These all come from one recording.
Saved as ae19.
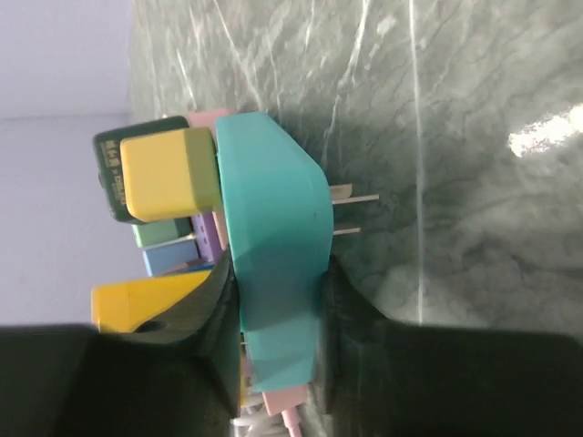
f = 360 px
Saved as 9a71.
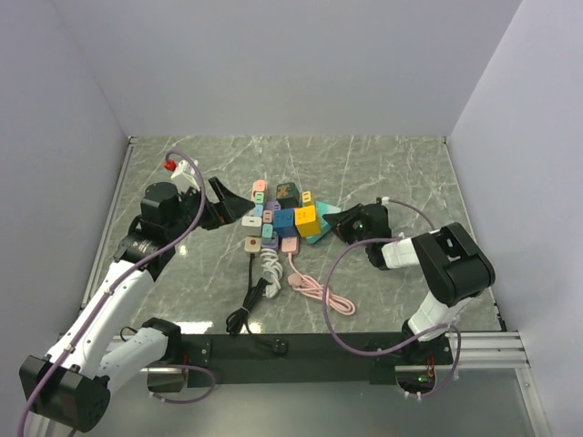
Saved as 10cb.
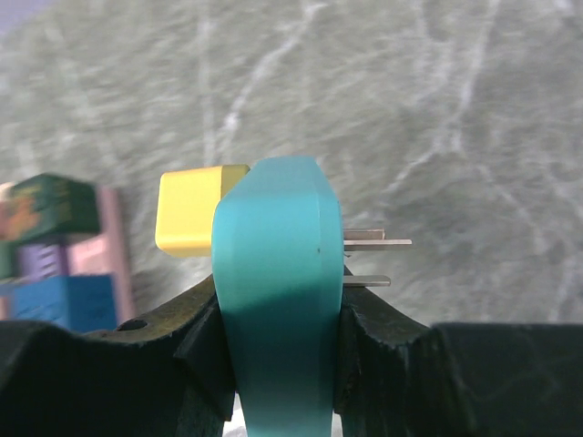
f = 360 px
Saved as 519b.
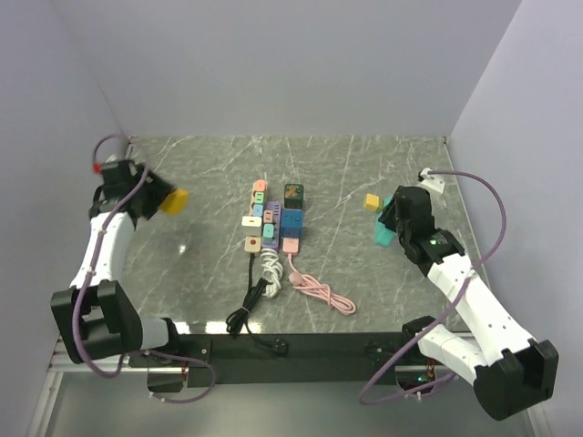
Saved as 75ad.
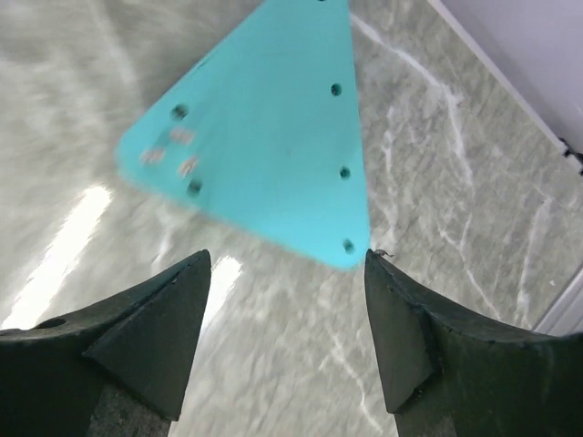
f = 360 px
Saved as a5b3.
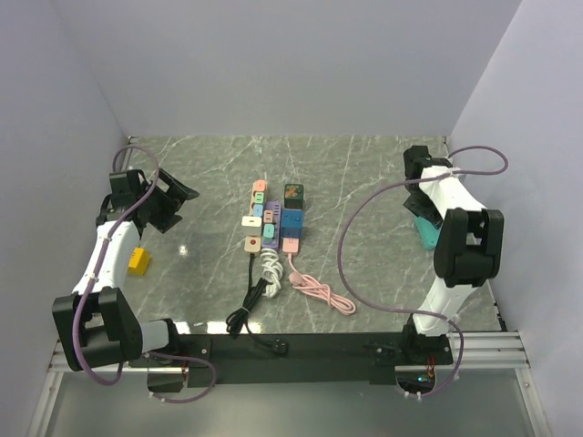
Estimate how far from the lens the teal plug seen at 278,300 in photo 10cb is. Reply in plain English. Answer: The distance between the camera and the teal plug seen at 278,300 in photo 10cb comes out to 8.7 cm.
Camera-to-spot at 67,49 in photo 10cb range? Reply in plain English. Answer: The photo places the spot at 67,49 in photo 10cb at a depth of 44.6 cm.
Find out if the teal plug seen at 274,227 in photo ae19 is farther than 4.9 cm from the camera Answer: yes
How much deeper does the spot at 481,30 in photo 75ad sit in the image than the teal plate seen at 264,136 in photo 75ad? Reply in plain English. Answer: Behind the teal plate seen at 264,136 in photo 75ad, at a greater camera distance, sits the spot at 481,30 in photo 75ad, by 4.7 cm.
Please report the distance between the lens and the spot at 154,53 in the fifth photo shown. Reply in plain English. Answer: The spot at 154,53 in the fifth photo shown is at a depth of 18.1 cm.
